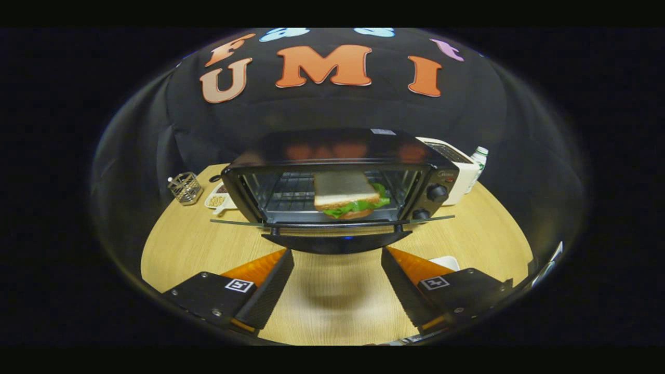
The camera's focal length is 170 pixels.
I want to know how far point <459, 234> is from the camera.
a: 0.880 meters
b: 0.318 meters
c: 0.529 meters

b: 0.318 meters

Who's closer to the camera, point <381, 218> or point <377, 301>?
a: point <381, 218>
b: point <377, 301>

b: point <377, 301>

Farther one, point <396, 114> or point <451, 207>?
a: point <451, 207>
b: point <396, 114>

b: point <396, 114>

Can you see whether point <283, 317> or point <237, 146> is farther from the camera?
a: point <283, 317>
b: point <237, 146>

b: point <237, 146>

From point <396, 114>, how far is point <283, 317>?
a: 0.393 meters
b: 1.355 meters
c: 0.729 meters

c: 0.729 meters

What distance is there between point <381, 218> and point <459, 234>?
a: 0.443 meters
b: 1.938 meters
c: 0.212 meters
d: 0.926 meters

c: 0.212 meters

